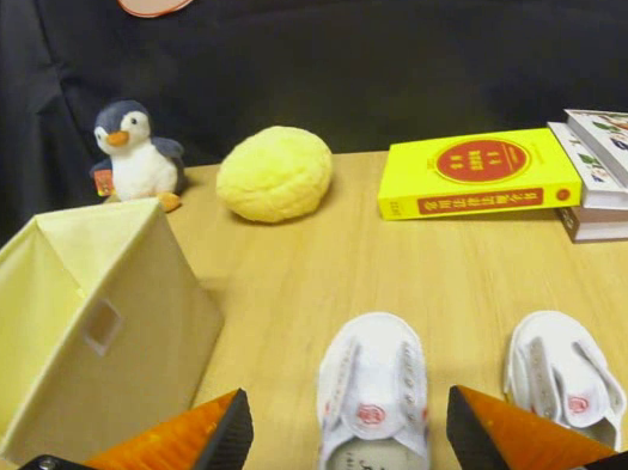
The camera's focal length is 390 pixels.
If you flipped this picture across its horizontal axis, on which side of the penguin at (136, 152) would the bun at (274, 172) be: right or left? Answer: Right
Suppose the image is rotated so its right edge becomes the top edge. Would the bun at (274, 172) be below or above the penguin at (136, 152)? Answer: Above
